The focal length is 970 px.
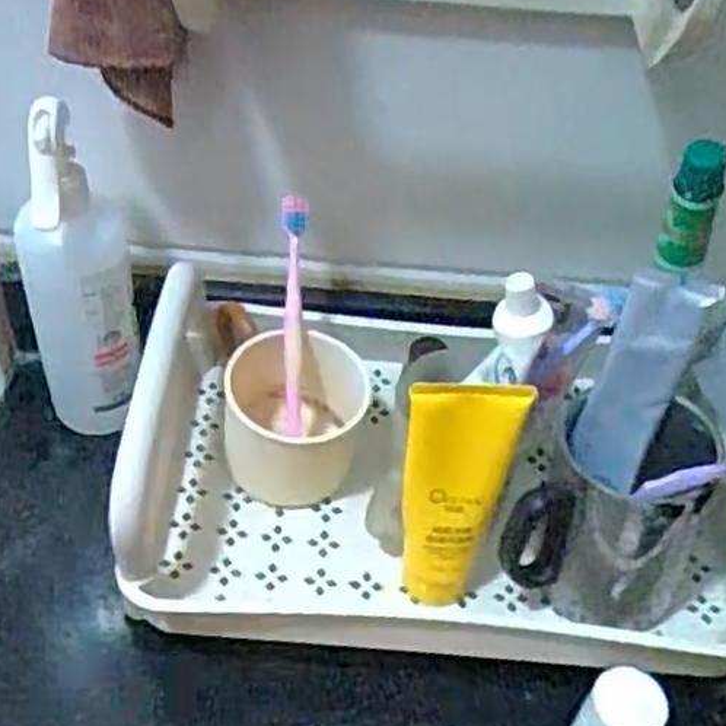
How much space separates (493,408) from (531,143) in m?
0.218

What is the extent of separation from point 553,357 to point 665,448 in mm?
76

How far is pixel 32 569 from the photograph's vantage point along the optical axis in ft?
1.972

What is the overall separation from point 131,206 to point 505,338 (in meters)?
0.271

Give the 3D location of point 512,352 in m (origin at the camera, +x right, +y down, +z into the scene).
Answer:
(0.077, -0.006, 0.503)

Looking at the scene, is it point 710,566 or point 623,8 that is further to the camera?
point 710,566

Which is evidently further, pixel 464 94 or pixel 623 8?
pixel 464 94

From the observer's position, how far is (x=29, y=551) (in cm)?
60.5

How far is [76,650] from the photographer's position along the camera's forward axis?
586mm

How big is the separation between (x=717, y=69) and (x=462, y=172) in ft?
0.546

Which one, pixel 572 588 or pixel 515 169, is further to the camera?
pixel 515 169

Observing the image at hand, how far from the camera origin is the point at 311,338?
592mm

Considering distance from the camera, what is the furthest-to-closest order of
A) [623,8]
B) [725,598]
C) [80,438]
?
1. [80,438]
2. [725,598]
3. [623,8]

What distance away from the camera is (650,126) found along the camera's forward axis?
603mm

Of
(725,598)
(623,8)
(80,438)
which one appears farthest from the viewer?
(80,438)

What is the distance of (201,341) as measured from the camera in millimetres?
632

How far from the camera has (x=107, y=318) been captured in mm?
586

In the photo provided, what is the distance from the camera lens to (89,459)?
0.629 m

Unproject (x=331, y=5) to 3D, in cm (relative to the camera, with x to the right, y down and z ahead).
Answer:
(-1.6, -18.5, 49.5)

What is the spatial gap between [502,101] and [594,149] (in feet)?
0.256

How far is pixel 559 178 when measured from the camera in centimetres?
64.4

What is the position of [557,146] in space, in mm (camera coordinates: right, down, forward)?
(125, -139, 619)

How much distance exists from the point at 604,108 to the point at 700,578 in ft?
0.939
